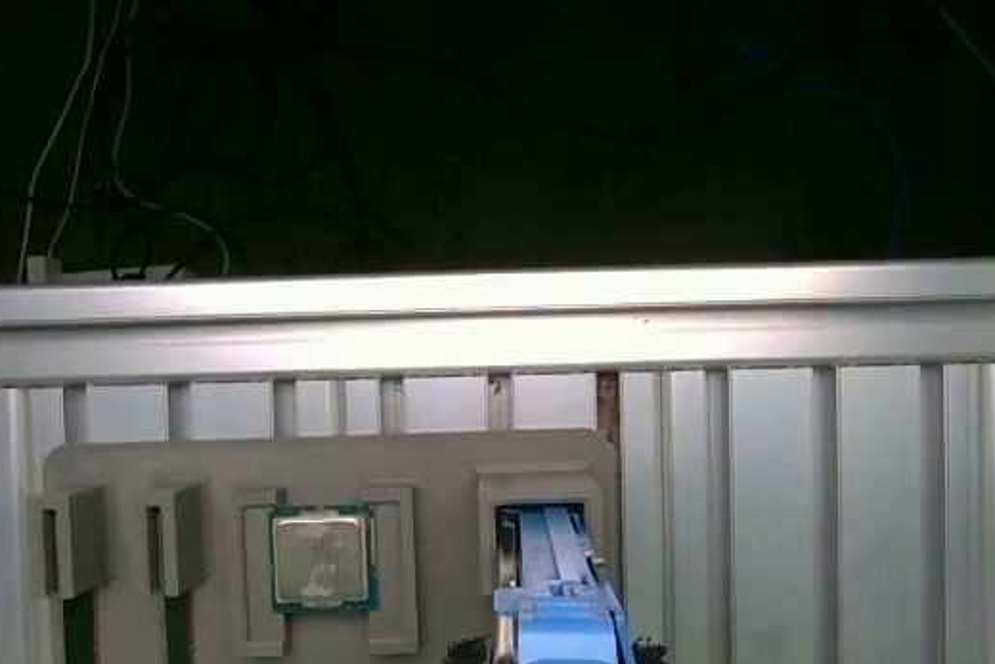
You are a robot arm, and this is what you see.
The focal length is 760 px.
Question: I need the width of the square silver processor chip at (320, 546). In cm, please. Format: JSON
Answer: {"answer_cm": 3.3}

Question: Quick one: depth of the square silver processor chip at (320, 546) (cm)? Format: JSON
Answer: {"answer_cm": 25.9}

